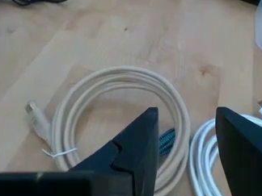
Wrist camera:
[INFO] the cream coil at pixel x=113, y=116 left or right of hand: left
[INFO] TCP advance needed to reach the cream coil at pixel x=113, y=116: 16.1 cm
